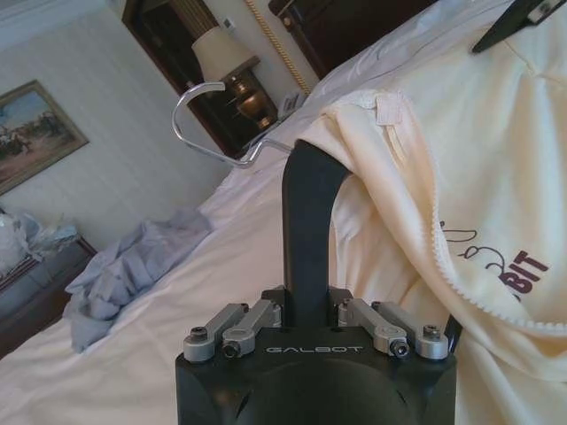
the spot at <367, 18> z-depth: 1684 mm
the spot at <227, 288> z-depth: 508 mm
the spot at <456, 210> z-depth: 253 mm
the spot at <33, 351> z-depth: 994 mm
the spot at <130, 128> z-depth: 3085 mm
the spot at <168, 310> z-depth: 569 mm
